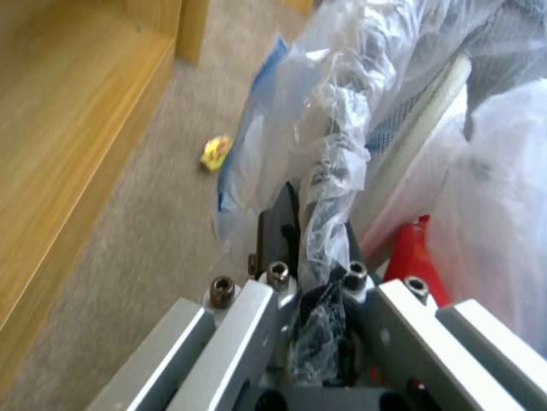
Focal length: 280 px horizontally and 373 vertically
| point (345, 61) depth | 0.115 m. |
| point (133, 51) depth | 0.593 m. |
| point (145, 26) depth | 0.625 m. |
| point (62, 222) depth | 0.358 m. |
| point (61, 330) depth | 0.382 m. |
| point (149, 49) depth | 0.619 m. |
